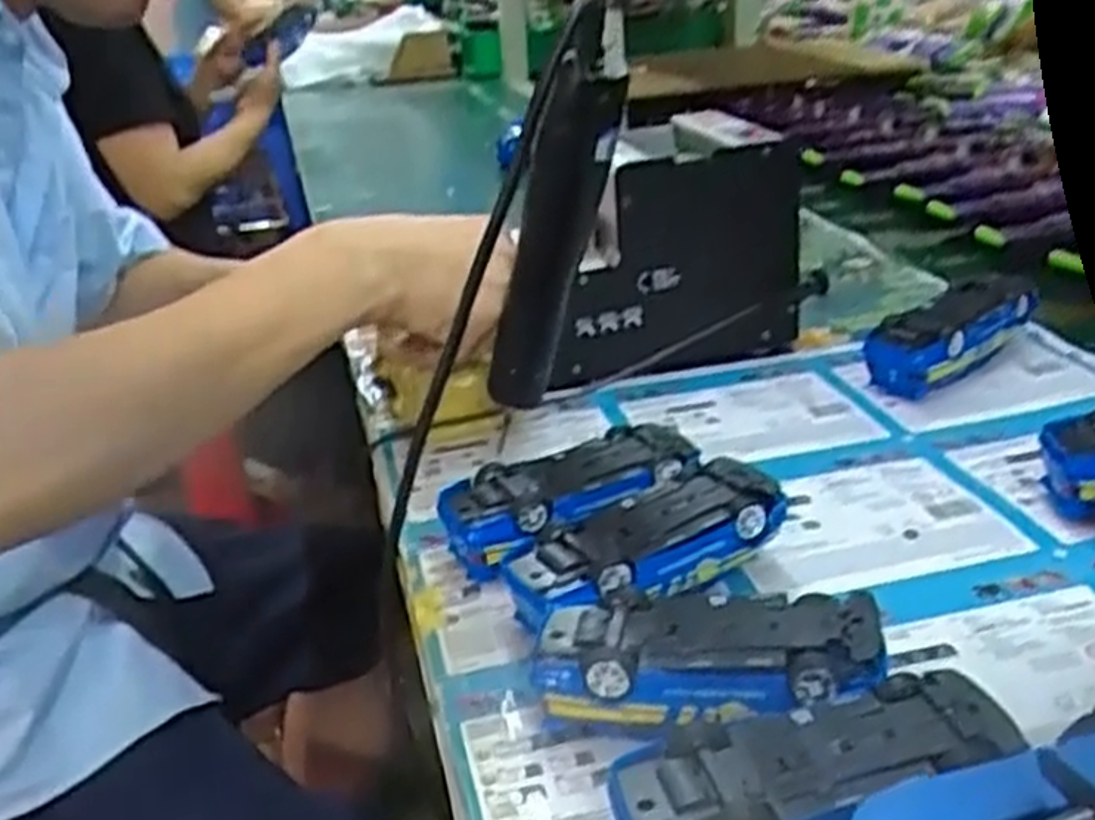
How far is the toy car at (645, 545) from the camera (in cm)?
52.0
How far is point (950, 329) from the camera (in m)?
0.724
